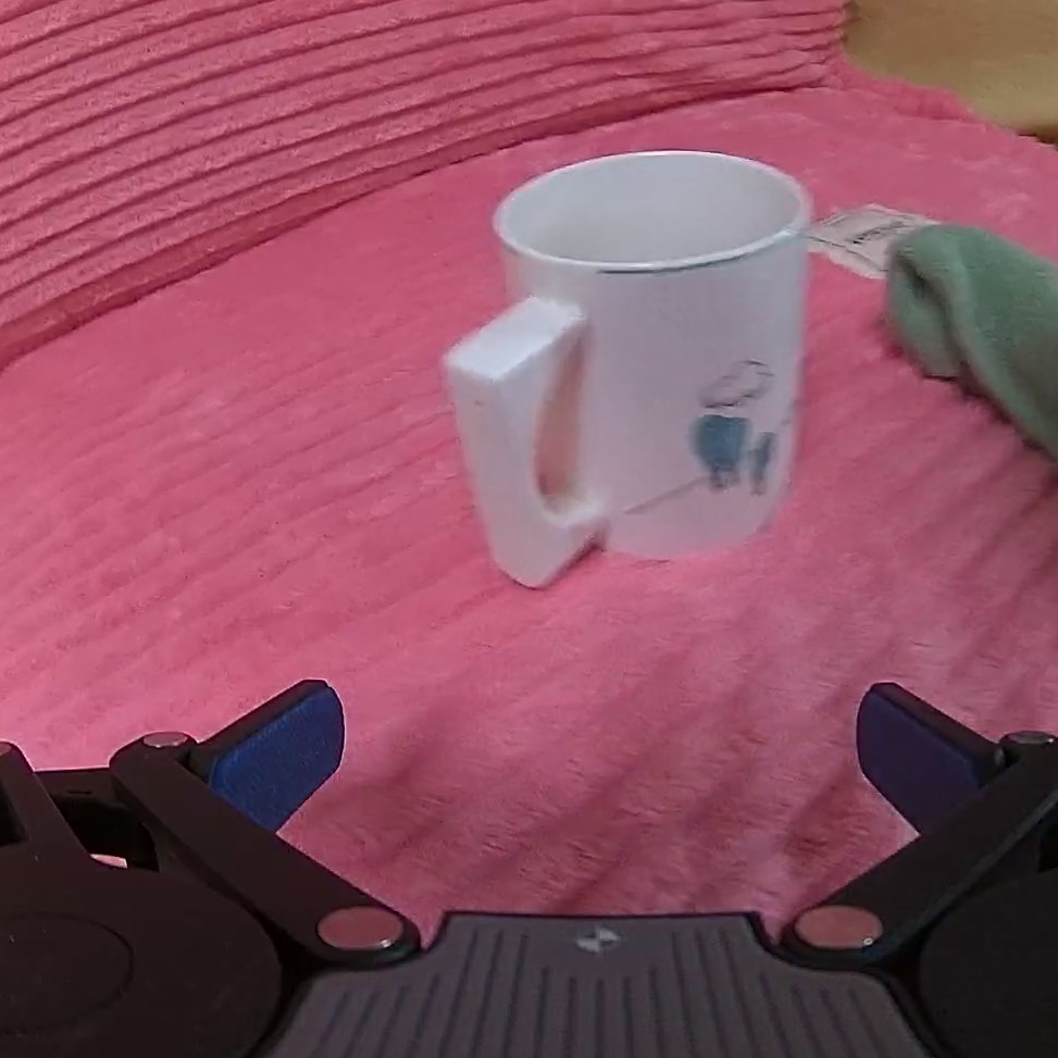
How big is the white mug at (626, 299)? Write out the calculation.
True span ≈ 11.4 cm
Edge pixels: (615, 549), (633, 155)
Apparent span = √((633 − 615)² + (549 − 155)²) = 394 px
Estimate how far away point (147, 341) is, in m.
0.347
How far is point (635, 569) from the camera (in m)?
0.231
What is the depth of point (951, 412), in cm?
27.7
